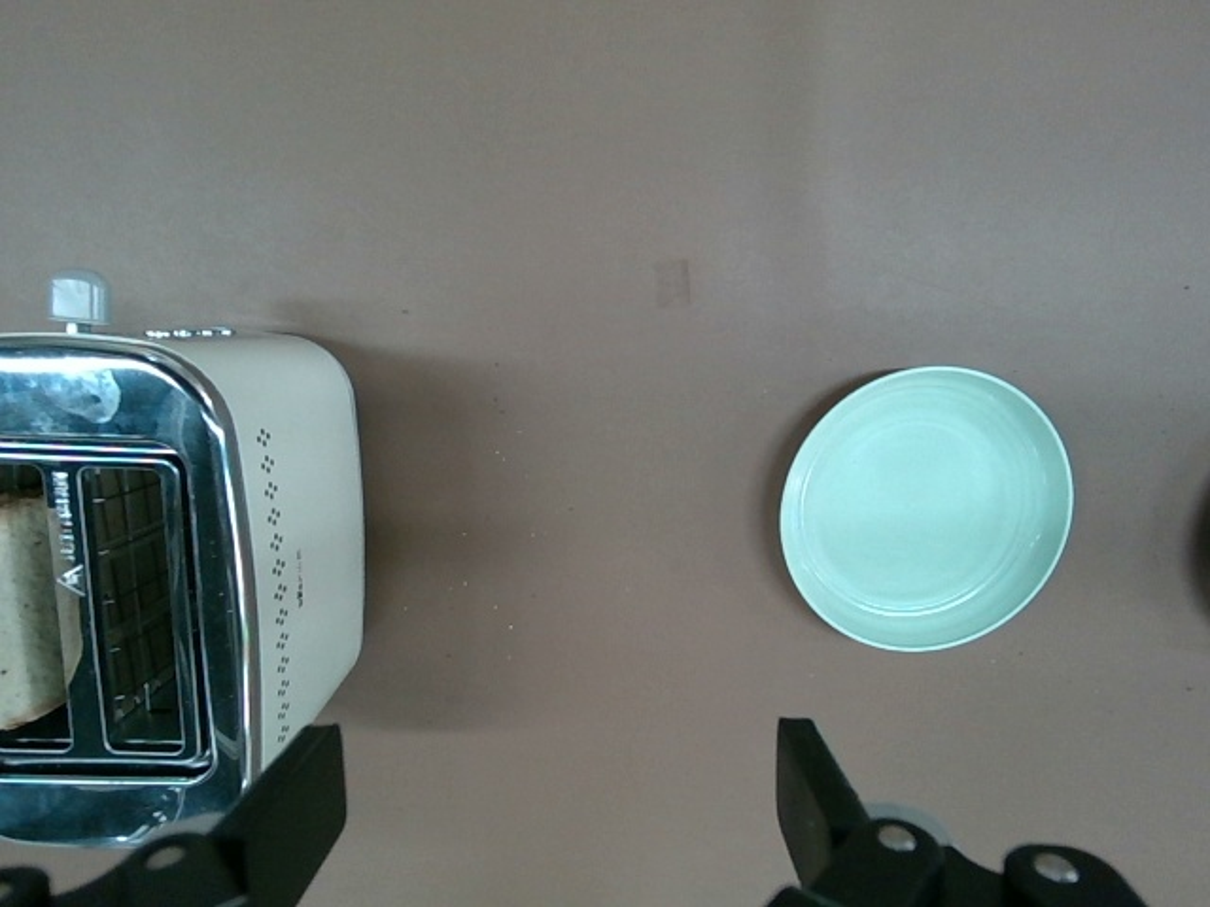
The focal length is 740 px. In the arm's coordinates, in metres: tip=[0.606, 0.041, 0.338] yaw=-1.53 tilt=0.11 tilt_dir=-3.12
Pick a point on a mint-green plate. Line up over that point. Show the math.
Mint-green plate: pixel (927, 501)
Going straight down, the gripper lands at: (597, 450)
Gap right in the image ≈ 0.229 m
Gap up in the image ≈ -0.038 m
Image right, in the arm's axes = (cos(yaw), sin(yaw)) = (cos(-1.53), sin(-1.53)) = (0.041, -0.999)
Image up, in the arm's axes = (-sin(yaw), cos(yaw)) = (0.999, 0.041)
Move = gap right · image right + gap up · image up = 0.229 · (0.041, -0.999) + (-0.038) · (0.999, 0.041) = (-0.029, -0.230) m
Target = tip + move = (0.606, 0.041) + (-0.029, -0.230) = (0.577, -0.189) m
Length of the move = √((-0.029)² + (-0.230)²) = 0.232 m
Lined up to begin with (within 0.02 m)? 0.232 ≥ 0.02, so no
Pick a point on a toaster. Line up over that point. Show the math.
Toaster: pixel (182, 528)
Going straight down, the gripper lands at: (597, 450)
Gap right in the image ≈ -0.182 m
Gap up in the image ≈ 0.003 m
Image right, in the arm's axes = (cos(yaw), sin(yaw)) = (cos(-1.53), sin(-1.53)) = (0.041, -0.999)
Image up, in the arm's axes = (-sin(yaw), cos(yaw)) = (0.999, 0.041)
Move = gap right · image right + gap up · image up = -0.182 · (0.041, -0.999) + 0.003 · (0.999, 0.041) = (-0.004, 0.182) m
Target = tip + move = (0.606, 0.041) + (-0.004, 0.182) = (0.602, 0.223) m
Length of the move = √((-0.004)² + 0.182²) = 0.182 m
Lined up to begin with (within 0.02 m)? 0.182 ≥ 0.02, so no
